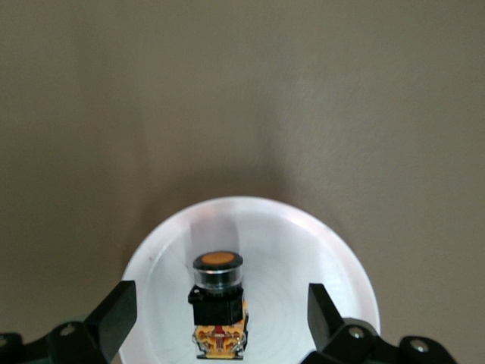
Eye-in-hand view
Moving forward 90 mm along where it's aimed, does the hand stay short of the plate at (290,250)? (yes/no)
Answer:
no
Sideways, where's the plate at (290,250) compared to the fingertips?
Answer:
Just about 4.4 cm right.
